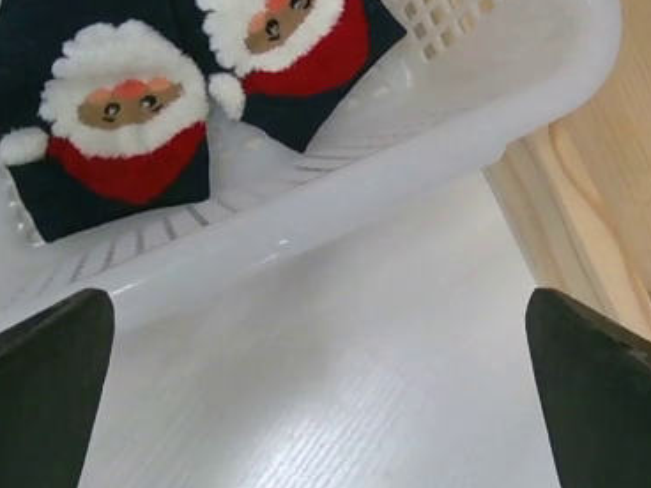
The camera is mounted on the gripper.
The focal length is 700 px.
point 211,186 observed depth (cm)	28.5
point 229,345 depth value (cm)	29.1
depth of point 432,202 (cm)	31.3
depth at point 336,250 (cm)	30.3
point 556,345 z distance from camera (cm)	13.2
